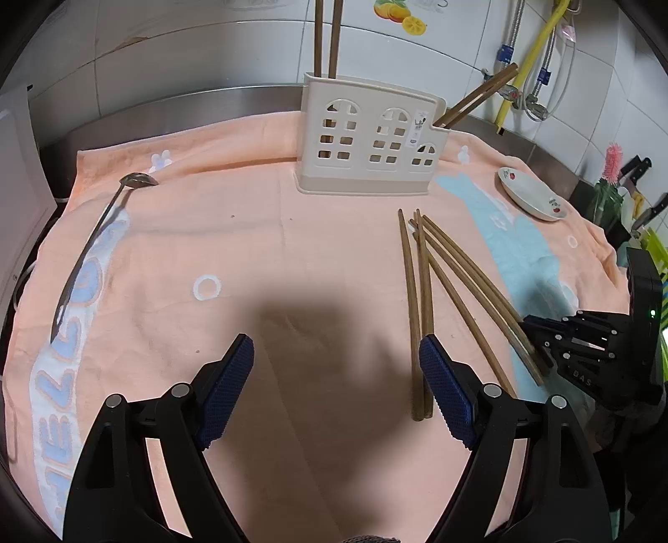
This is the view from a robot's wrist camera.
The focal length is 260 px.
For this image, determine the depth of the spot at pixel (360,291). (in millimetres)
217 mm from the camera.

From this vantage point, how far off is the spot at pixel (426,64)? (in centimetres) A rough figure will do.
32 cm or so.

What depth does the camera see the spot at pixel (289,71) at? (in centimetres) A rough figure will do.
It's about 29 cm away.

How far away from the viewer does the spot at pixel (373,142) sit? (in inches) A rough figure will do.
The camera is 11 in from the spot at pixel (373,142).

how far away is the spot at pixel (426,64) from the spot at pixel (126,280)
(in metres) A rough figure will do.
About 0.53 m.

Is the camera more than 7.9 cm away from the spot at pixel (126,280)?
Yes

